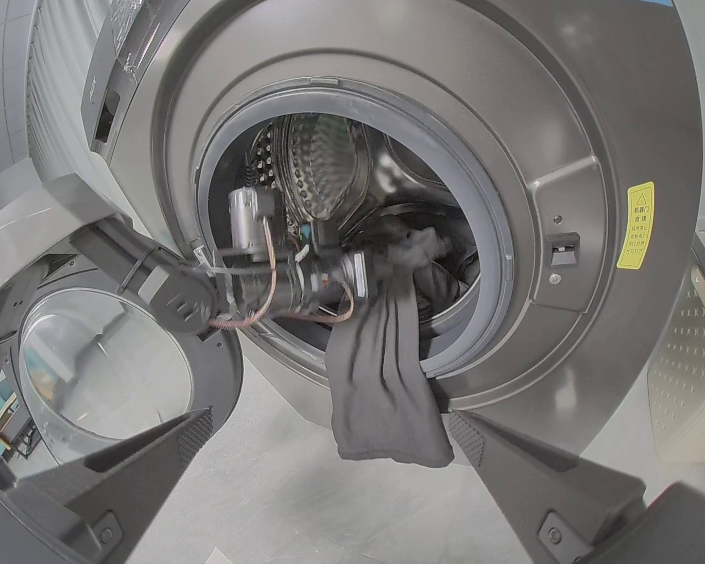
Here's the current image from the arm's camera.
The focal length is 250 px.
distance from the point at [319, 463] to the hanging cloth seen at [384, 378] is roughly forty centimetres
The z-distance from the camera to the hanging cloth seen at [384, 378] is twenty-nine centimetres.
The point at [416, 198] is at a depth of forty-three centimetres.
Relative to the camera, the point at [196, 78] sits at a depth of fourteen centimetres.
